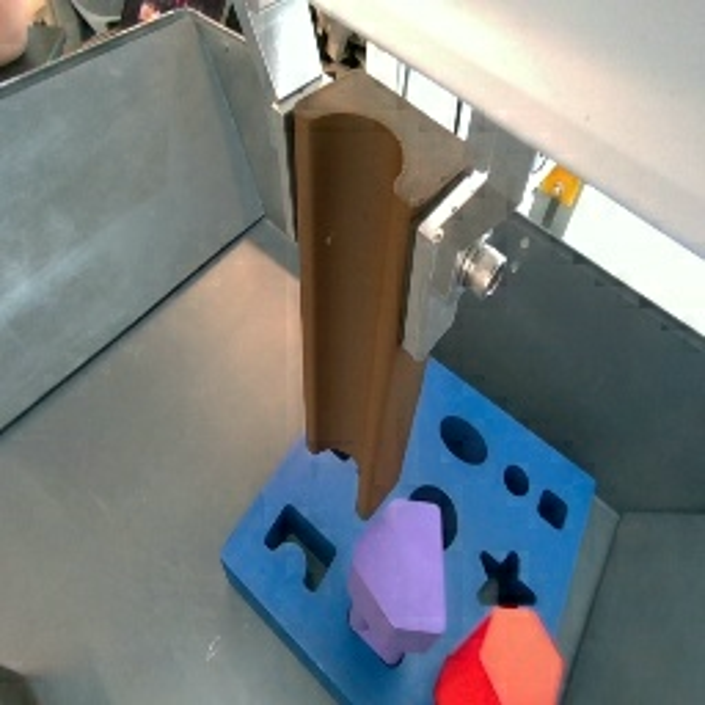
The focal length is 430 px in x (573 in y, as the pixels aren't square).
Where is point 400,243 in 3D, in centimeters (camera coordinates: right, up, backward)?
(1.5, 2.2, -11.6)

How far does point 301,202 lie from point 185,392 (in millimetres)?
349

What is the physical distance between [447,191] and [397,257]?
0.060 feet

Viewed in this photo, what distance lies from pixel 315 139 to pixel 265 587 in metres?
0.263

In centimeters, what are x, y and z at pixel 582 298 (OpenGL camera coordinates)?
(20.9, 3.5, -37.6)

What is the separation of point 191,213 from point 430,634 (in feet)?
1.488

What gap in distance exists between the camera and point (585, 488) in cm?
37.1

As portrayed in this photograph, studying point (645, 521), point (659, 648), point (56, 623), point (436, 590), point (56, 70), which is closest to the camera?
point (436, 590)

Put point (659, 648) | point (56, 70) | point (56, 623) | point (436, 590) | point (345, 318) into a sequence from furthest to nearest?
point (56, 70) > point (56, 623) > point (659, 648) > point (436, 590) > point (345, 318)

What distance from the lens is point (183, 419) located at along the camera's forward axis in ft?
1.426

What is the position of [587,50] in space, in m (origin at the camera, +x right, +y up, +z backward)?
(0.036, 0.034, -0.063)

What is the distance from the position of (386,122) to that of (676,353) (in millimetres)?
341

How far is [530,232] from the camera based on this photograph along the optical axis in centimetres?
38.7

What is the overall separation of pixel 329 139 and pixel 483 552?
292mm

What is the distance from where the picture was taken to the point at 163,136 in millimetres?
513

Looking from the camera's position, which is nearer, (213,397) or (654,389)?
(654,389)

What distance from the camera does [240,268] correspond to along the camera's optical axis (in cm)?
53.9

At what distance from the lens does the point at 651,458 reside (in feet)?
1.247

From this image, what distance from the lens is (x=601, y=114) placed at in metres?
0.065

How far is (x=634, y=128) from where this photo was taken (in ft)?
0.206

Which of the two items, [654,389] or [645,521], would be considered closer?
[654,389]

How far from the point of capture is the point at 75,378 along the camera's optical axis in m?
0.449

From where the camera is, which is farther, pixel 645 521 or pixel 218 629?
pixel 645 521
